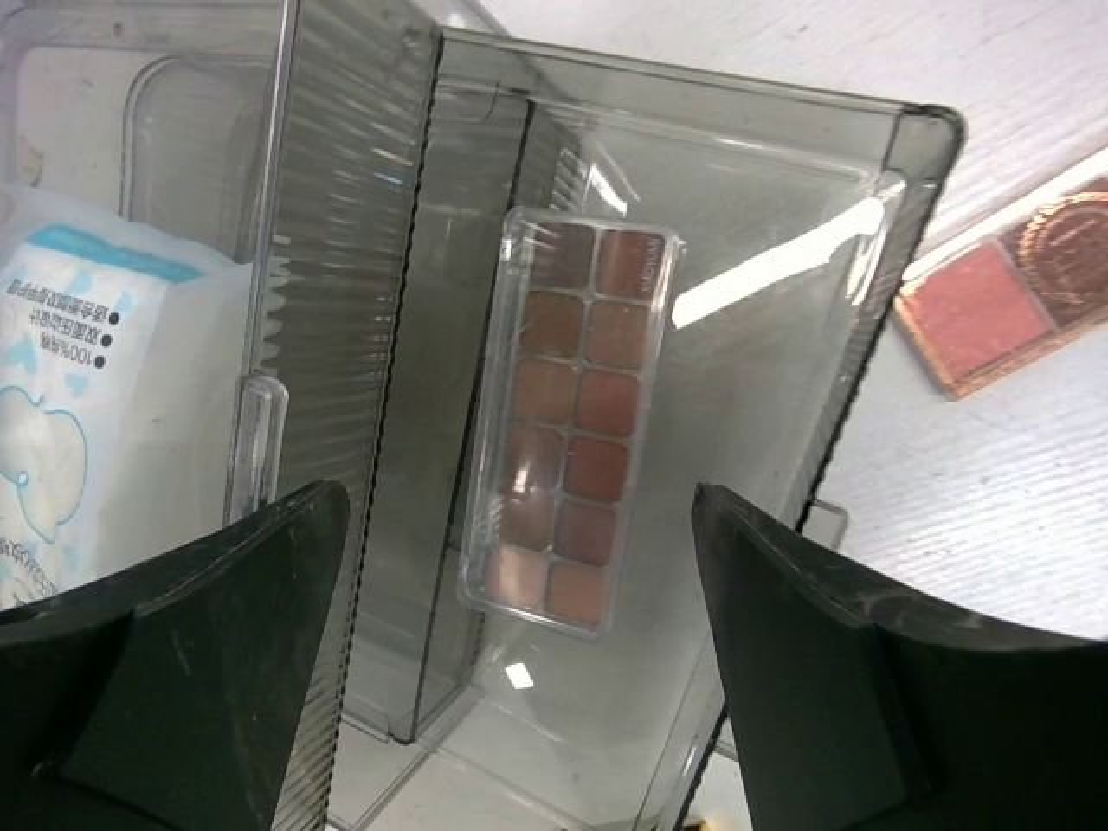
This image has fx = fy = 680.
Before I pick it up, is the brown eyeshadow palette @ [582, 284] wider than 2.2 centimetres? Yep.
